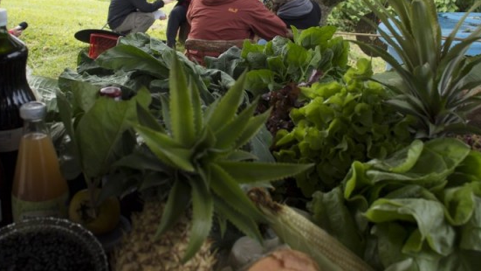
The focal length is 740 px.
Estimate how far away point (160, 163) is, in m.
0.938
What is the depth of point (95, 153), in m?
0.980
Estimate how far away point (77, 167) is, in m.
1.007
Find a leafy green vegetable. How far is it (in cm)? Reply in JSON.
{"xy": [341, 128], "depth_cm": 114.1}
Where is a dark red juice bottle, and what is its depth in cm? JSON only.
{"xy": [2, 89], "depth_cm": 104.5}
